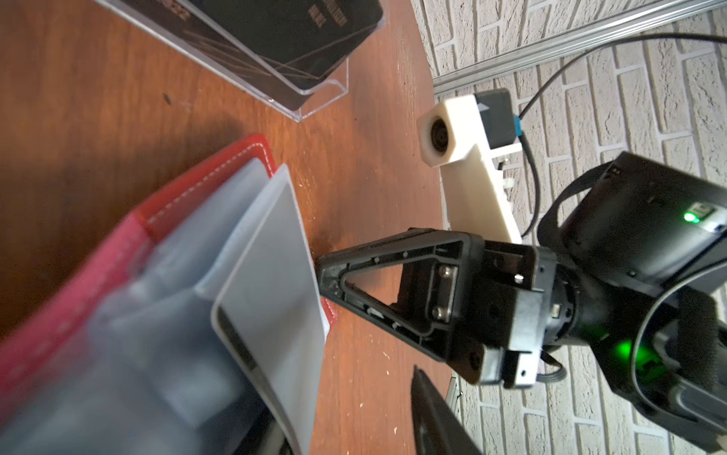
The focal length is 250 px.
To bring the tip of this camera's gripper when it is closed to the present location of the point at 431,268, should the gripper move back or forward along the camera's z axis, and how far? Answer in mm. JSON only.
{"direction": "forward", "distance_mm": 47}

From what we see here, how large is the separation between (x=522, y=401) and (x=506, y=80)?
2.443 ft

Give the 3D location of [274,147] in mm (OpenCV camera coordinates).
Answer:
(-39, -39, 121)

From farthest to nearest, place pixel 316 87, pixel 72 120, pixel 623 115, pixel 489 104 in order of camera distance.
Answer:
pixel 623 115, pixel 489 104, pixel 316 87, pixel 72 120

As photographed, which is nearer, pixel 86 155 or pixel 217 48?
pixel 86 155

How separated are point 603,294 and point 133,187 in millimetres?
238

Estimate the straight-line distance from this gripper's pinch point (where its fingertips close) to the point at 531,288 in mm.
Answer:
89

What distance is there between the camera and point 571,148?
579 mm

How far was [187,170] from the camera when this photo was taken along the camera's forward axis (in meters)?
0.081

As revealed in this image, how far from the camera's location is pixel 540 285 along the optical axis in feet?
0.389

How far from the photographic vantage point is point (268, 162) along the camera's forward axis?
0.356 feet

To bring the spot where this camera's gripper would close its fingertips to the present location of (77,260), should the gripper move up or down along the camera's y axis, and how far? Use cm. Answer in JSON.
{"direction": "up", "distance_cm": 4.6}

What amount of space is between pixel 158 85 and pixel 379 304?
0.400 ft

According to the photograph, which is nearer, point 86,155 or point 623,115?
point 86,155

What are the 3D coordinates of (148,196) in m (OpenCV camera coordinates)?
(-0.060, -0.011, 0.073)

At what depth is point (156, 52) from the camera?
7.8 cm

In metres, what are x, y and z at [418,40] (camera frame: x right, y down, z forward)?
(0.122, -0.363, 0.504)

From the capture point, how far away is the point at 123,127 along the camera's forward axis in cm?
6.9

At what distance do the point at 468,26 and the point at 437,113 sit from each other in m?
0.578

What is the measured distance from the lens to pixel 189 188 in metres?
0.077

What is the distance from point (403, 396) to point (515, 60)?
0.746m

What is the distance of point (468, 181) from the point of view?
0.155 meters

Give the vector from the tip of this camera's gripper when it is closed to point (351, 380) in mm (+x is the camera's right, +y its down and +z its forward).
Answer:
(-3, 40, 79)

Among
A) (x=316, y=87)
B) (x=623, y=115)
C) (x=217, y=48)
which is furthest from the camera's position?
(x=623, y=115)

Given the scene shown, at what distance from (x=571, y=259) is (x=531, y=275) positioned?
0.232 feet

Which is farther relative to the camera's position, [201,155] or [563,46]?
[563,46]

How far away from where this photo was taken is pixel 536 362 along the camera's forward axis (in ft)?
0.395
